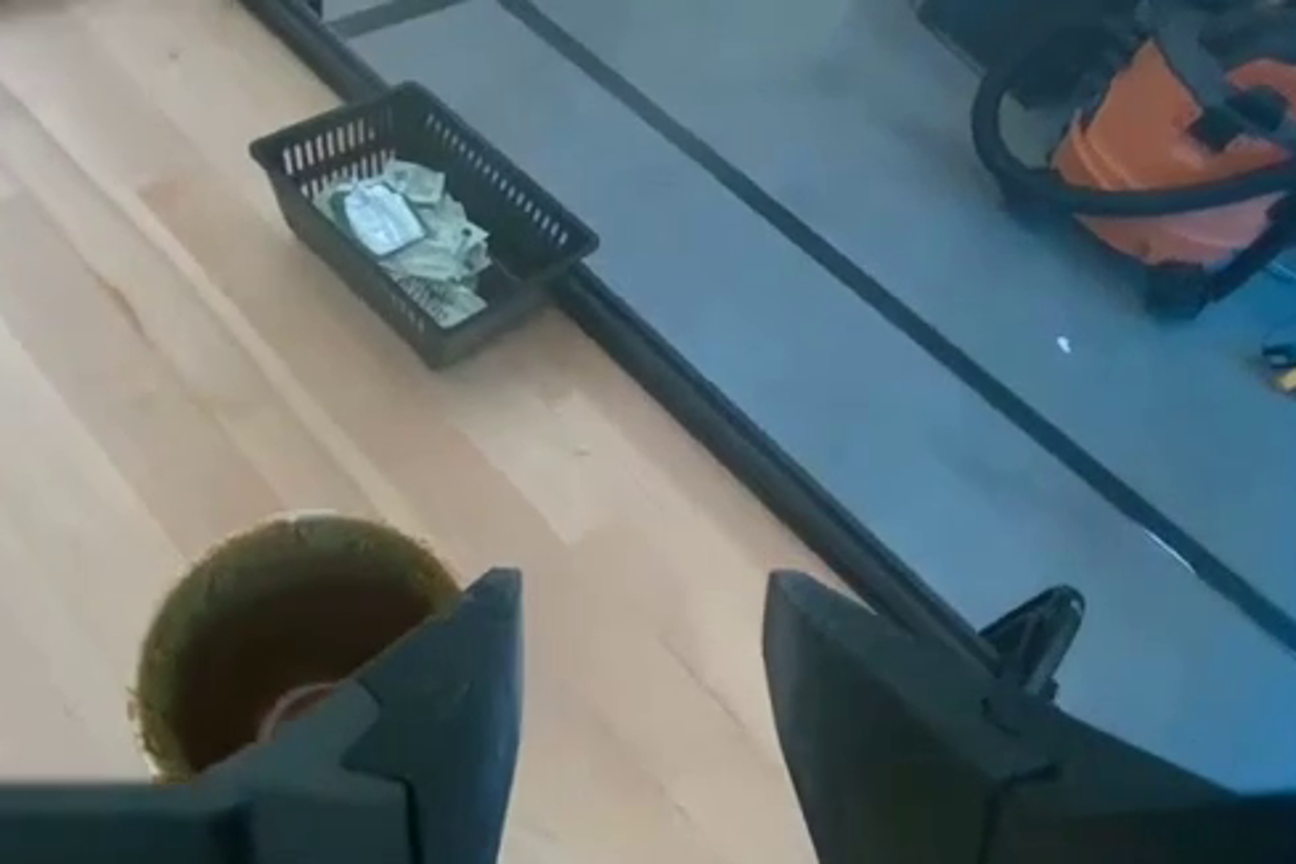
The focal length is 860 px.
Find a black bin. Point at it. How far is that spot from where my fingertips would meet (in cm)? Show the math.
Where the fingertips would meet: pixel (651, 615), depth ≈ 10.9 cm
Black bin: pixel (340, 147), depth ≈ 47.7 cm
Forward = object depth - fingertip depth = 47.7 - 10.9 = 36.8 cm
Right of the fingertips ≈ -13.7 cm
Down from the fingertips ≈ -19.8 cm
Straight-line distance = √(forward² + right² + down²) = √(36.8² + (-13.7)² + (-19.8)²) = 44.0 cm
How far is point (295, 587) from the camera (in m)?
0.290
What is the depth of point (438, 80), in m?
1.949
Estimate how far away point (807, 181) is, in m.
2.031
